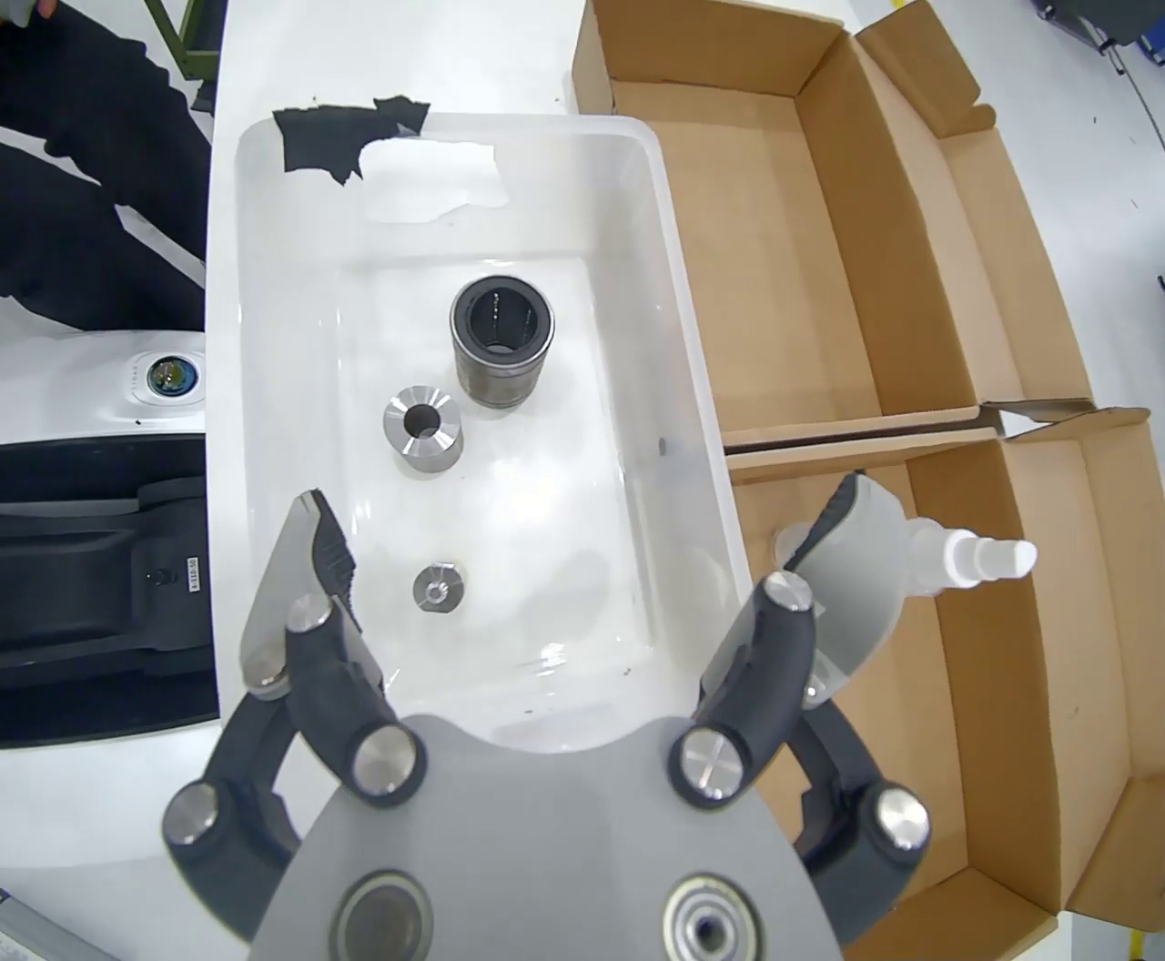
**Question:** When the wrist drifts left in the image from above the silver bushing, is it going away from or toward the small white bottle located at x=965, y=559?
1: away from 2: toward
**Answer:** 1

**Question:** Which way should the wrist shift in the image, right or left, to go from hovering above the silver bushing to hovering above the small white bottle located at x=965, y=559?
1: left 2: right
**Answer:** 2

